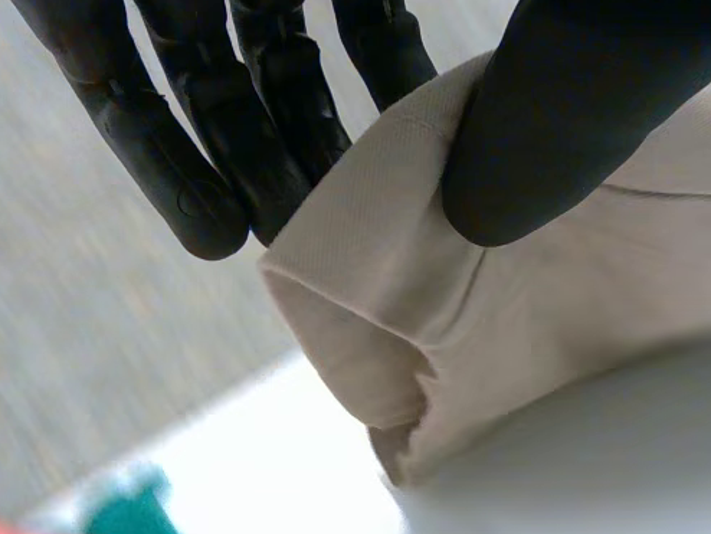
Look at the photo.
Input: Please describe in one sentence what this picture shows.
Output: A black robotic hand holds a beige piece of fabric with stitched seams above a white surface, with a blurred teal item near the lower left corner.
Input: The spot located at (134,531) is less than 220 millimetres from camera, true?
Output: no
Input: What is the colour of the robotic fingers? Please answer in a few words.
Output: Black
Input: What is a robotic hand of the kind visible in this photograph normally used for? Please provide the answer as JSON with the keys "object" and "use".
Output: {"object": "robotic hand", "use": "grasping and manipulating objects"}
